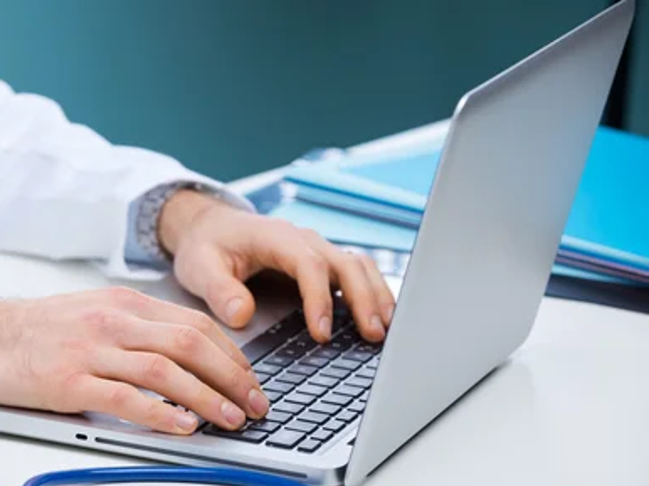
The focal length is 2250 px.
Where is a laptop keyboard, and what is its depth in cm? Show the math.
Position in the image: (306, 384)
Edge pixels: (251, 443), (357, 330)
Apparent size = sqrt((357 - 251)^2 + (443 - 330)^2) = 155 px
Actual size: about 12.0 cm
Distance from the camera = focal length * actual size / apparent size = 2250 * 12.0 / 155 = 174.2 cm
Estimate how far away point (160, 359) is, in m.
1.64
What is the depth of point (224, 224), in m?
2.05
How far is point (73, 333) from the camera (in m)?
1.67
